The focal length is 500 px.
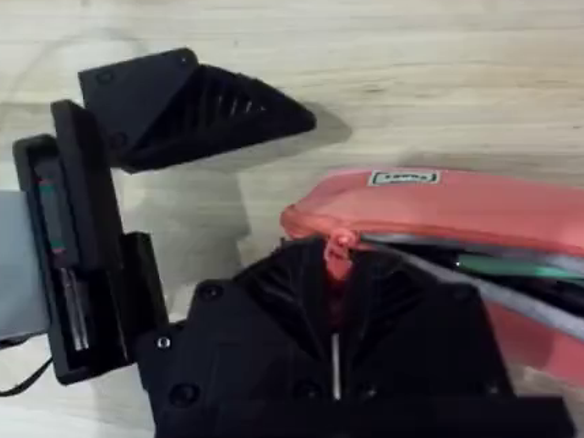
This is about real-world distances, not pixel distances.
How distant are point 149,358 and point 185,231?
143 mm

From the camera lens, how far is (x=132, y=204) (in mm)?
363

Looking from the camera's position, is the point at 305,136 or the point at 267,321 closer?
the point at 267,321

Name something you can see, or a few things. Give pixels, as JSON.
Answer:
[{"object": "bag", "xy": [532, 274]}]

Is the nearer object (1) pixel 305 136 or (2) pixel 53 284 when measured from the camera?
(2) pixel 53 284

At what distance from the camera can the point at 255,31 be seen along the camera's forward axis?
338mm

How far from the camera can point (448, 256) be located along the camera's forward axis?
0.20 m

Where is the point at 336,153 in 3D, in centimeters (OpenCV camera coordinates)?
(2.9, -4.3, 31.9)

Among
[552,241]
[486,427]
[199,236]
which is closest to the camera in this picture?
[486,427]

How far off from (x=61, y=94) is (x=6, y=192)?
0.21 meters

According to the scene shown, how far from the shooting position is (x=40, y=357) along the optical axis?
0.39 metres

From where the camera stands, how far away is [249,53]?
339 mm

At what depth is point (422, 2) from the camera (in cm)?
30.4

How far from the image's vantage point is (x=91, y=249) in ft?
0.69

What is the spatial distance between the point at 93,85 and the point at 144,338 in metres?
0.12

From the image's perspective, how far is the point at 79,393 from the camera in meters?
0.37

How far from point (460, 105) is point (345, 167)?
3.17 inches

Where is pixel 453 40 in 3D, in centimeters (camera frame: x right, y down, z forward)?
(9.9, -11.0, 29.8)
